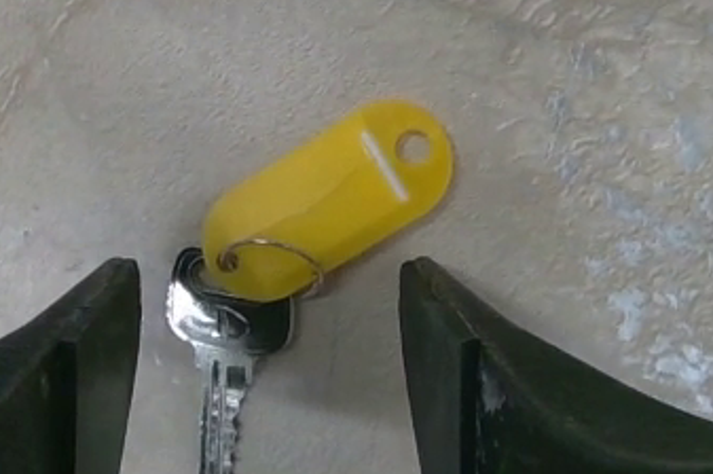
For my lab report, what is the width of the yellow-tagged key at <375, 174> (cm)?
2.2 cm
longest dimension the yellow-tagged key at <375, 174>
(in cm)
5.0 cm
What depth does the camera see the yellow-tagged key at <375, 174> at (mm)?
147 mm
